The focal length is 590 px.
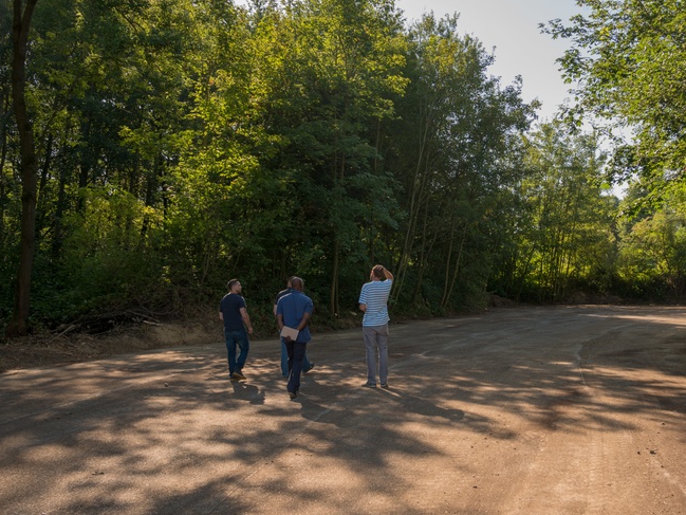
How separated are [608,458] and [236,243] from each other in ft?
49.1

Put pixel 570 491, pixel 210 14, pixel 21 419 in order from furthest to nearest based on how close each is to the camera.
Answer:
1. pixel 210 14
2. pixel 21 419
3. pixel 570 491

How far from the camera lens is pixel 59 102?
2339 cm

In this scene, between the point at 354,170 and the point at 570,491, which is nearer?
the point at 570,491

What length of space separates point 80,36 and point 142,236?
5.68 metres

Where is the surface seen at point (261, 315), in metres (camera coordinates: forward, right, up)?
(19.69, -2.58, -1.91)

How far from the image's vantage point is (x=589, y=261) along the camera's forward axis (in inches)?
1823

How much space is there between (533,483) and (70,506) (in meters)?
3.71

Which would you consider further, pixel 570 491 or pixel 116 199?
pixel 116 199

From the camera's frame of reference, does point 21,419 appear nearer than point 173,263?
Yes

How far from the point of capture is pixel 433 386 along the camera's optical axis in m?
9.44

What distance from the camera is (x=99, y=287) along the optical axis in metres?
17.5

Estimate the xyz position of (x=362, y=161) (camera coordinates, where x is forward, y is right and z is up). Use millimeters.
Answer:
(21123, 729, 3371)

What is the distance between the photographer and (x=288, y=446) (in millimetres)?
6170

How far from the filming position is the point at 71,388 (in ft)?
31.5

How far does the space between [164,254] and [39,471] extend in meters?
13.9

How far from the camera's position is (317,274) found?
22010mm

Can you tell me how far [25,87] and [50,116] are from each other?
5.05 metres

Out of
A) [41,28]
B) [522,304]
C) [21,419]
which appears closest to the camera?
[21,419]

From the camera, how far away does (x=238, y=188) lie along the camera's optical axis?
18.3 m

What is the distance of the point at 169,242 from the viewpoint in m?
18.9

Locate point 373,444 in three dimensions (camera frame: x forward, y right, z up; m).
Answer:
(6.18, 0.33, -1.98)

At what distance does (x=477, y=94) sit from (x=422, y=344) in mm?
15700
